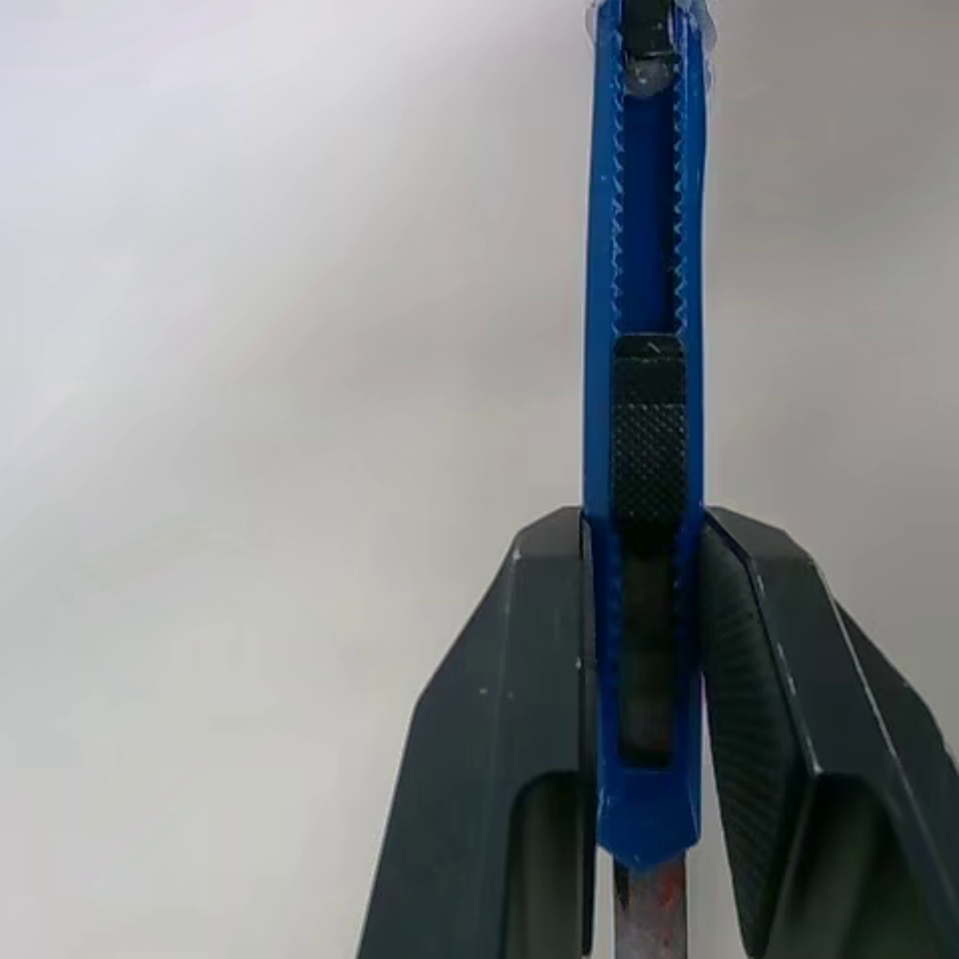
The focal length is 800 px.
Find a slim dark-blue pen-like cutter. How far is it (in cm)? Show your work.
Position in the image: (644, 300)
Edge pixels: (584, 435), (702, 437)
Apparent span = sqrt((702 - 584)^2 + (437 - 435)^2) = 118 px
True span: about 1.4 cm
Distance = focal length * true span / apparent span = 800 * 1.4 / 118 = 9.5 cm
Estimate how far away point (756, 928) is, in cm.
6.7
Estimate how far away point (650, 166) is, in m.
0.098
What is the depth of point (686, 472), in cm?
9.0
